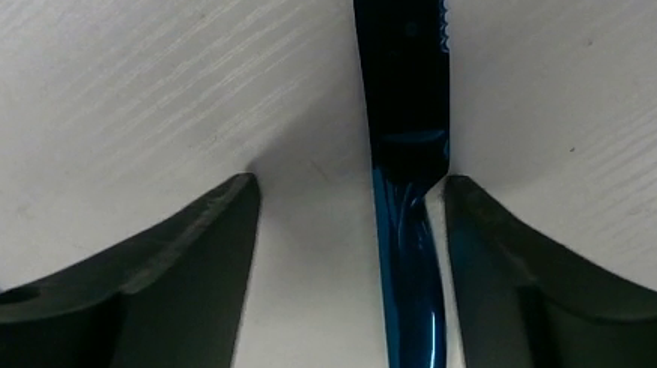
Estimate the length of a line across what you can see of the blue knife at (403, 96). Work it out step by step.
Physical size ≈ 1.9 cm
Endpoints: (365, 100), (449, 92)
Size in the image = √((449 − 365)² + (100 − 92)²) = 84 px
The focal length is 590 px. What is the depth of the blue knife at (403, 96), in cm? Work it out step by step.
Depth = focal length × physical size ÷ size in the image = 590 × 1.9 ÷ 84 = 13.3 cm
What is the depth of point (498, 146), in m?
0.14
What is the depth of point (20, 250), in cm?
15.8
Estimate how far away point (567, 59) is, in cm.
13.4
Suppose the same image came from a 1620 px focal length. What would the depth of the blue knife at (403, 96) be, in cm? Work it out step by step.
Depth = focal length × physical size ÷ size in the image = 1620 × 1.9 ÷ 84 = 36.6 cm
